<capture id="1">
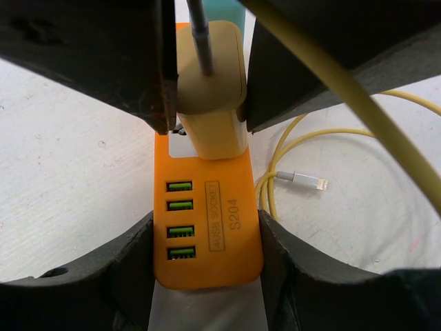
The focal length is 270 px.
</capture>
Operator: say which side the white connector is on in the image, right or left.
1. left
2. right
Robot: 2. right
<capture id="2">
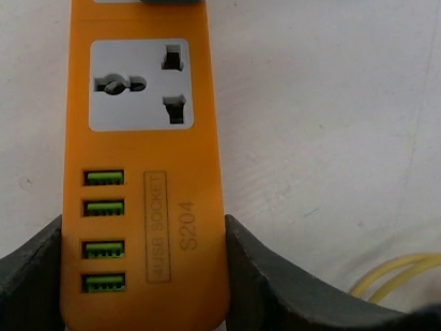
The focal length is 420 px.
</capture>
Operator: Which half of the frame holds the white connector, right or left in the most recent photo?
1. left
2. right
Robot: 1. left
